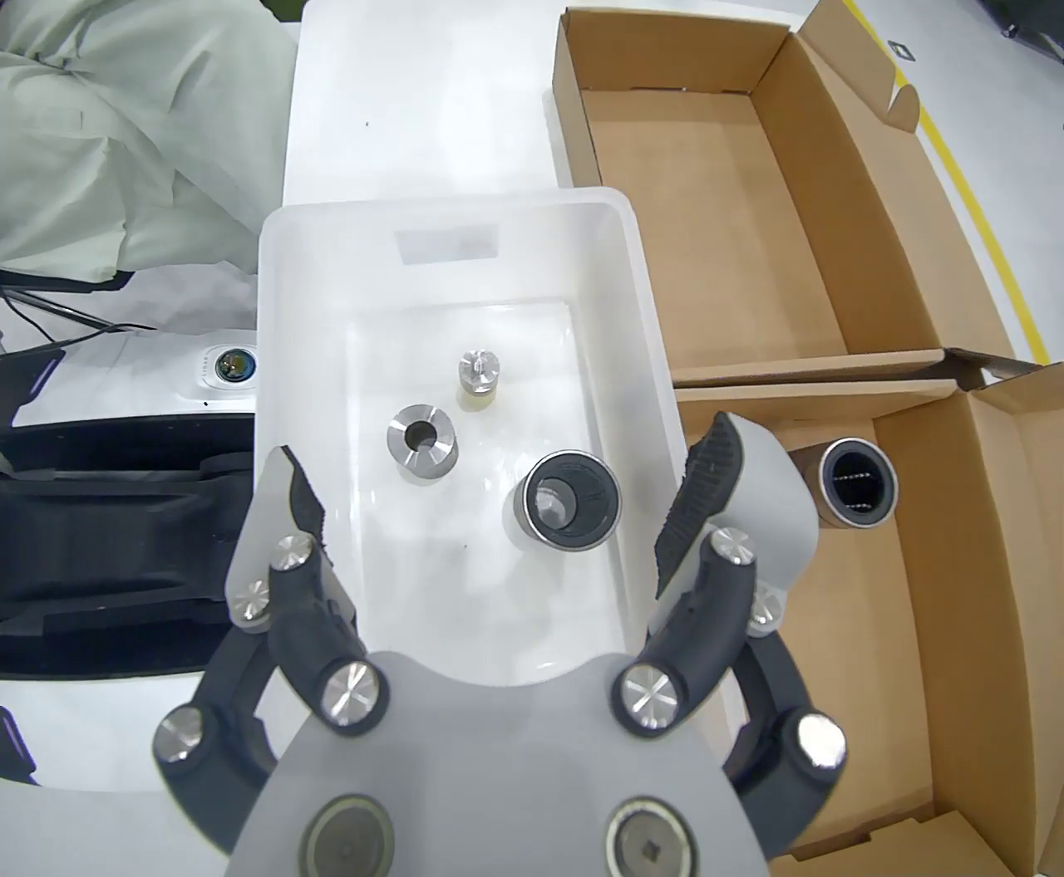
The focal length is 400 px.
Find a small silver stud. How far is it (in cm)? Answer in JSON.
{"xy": [476, 370], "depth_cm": 23.7}
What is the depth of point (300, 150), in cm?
32.7
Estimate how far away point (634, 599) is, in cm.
25.3
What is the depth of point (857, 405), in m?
0.258
